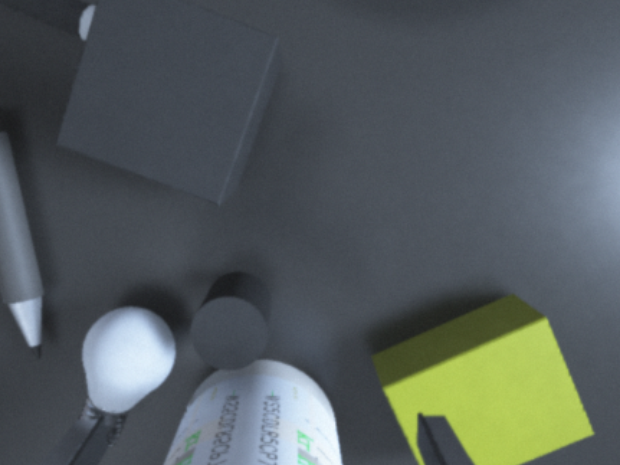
* **direct distance the block at 486,386–pixel 440,111:** 100 mm
* **distance from camera to the cylinder at 232,321:** 184 mm
* **the marker at 5,216 distance to camera:** 198 mm
* **straight-line distance the cylinder at 232,321 to the bulb at 124,364:** 41 mm
* **camera range to the bulb at 124,364:** 189 mm
* **pixel 32,13 depth estimate:** 190 mm
